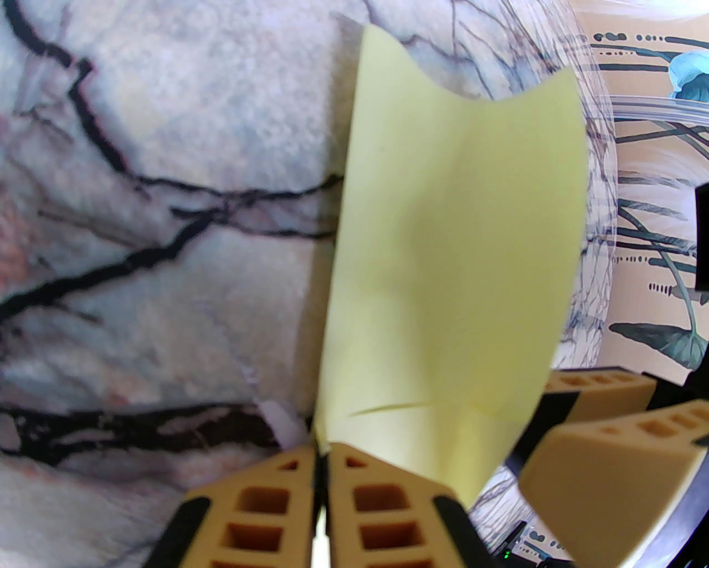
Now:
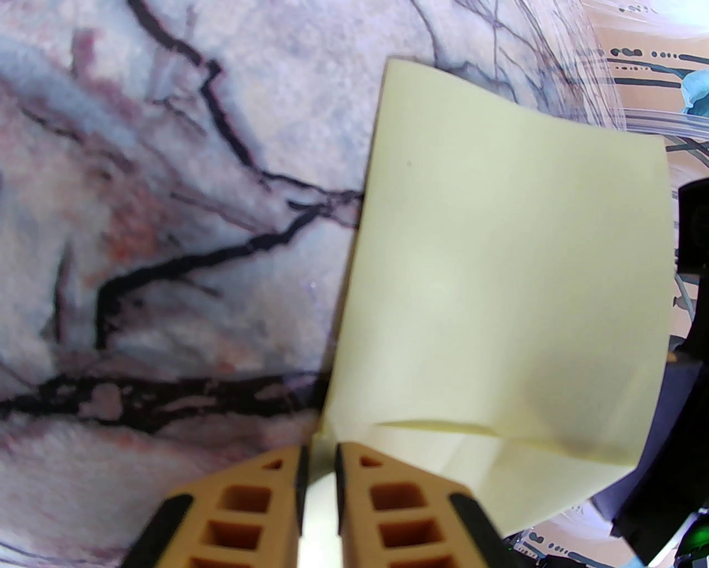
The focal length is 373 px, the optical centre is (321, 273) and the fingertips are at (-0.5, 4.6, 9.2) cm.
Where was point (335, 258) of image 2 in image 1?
[239, 271]
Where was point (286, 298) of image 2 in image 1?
[179, 321]
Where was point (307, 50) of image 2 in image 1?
[198, 32]
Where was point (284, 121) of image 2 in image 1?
[165, 115]
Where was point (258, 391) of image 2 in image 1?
[161, 425]
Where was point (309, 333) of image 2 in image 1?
[214, 361]
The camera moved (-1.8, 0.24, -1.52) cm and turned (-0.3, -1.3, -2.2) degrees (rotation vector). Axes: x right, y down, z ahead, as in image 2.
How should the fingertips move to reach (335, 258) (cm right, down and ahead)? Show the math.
Match in image 1: (239, 271)
Lens distortion: small
With the camera's turn undone = (239, 271) rotated by (0.3, 1.3, 2.2) degrees = (248, 266)
Parallax in x = 248 − 335 = -87 px
Pixels from centre = 248 − 321 = -73 px
Depth = (focal length × move right − pixels from centre × move ahead) / parallax = (373 × (-1.8) − (-73) × (-1.52)) / (-87) = (-671.4 − 110.96) / (-87) = -782.36 / (-87) = 9.0 cm
Right of the camera = (x − centre x) × depth / focal length = (335 − 321) × 9.0 / 373 = 0.3 cm
Down from the camera = (y − centre y) × depth / focal length = (258 − 273) × 9.0 / 373 = -0.4 cm
From the fingertips = (right, down, depth) − fingertips = (0.3, -0.4, 9.0) − (-0.5, 4.6, 9.2) = (0.8, -5.0, -0.2) cm
Between the fingers? no
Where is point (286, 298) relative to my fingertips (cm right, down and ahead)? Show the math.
Match in image 1: (179, 321)
Lens distortion: small
With the camera's turn undone = (179, 321) rotated by (0.3, 1.3, 2.2) degrees = (187, 313)
Parallax in x = 187 − 286 = -99 px
Pixels from centre = 187 − 321 = -134 px
Depth = (focal length × move right − pixels from centre × move ahead) / parallax = (373 × (-1.8) − (-134) × (-1.52)) / (-99) = (-671.4 − 203.68) / (-99) = -875.08 / (-99) = 8.8 cm
Right of the camera = (x − centre x) × depth / focal length = (286 − 321) × 8.8 / 373 = -0.8 cm
Down from the camera = (y − centre y) × depth / focal length = (298 − 273) × 8.8 / 373 = 0.6 cm
From the fingertips = (right, down, depth) − fingertips = (-0.8, 0.6, 8.8) − (-0.5, 4.6, 9.2) = (-0.3, -4.0, -0.4) cm
Between the fingers? no
